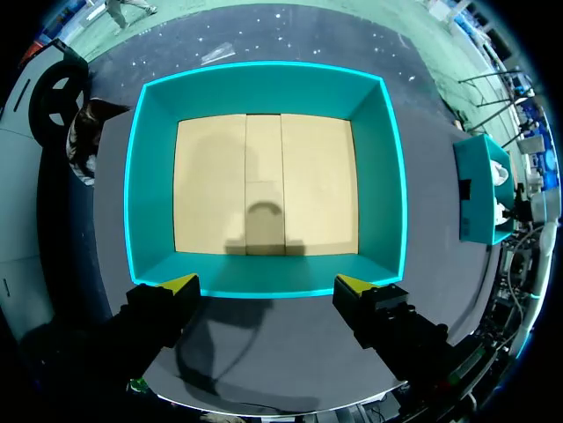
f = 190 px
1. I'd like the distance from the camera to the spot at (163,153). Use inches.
10.9 inches.
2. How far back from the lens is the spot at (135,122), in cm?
18.6 centimeters.
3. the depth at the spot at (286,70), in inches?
8.0 inches.
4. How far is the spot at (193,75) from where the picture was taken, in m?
0.194 meters.
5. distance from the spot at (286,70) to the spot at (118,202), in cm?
43.2 centimeters.
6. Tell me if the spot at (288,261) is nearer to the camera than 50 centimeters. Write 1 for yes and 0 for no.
1
